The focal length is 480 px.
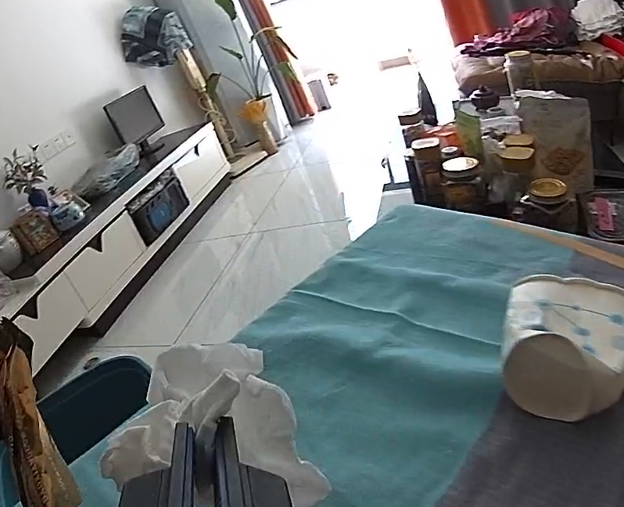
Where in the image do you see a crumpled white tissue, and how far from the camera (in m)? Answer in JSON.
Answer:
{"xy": [219, 404], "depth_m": 0.117}

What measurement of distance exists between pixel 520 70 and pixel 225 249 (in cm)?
145.9

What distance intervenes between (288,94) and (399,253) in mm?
3378

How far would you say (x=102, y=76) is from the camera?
2.480 metres

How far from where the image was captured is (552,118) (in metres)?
0.885

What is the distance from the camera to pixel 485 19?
2.854m

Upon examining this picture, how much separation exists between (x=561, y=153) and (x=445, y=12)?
8.369 ft

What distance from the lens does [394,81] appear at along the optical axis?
389.9 cm

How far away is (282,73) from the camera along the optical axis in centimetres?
339.9

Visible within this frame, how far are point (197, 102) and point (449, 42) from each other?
184.5 cm

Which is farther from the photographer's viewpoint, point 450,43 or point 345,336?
point 450,43

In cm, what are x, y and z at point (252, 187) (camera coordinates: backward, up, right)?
(-275.5, 38.3, -33.7)

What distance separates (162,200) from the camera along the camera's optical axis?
7.345 feet

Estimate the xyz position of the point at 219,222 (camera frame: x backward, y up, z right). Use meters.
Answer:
(-2.444, 0.161, -0.472)

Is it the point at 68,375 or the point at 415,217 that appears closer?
the point at 415,217

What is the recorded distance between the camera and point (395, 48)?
3988mm

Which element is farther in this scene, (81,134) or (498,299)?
(81,134)

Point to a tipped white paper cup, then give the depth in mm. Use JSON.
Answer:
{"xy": [575, 345], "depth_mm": 183}

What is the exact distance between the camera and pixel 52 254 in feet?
5.407
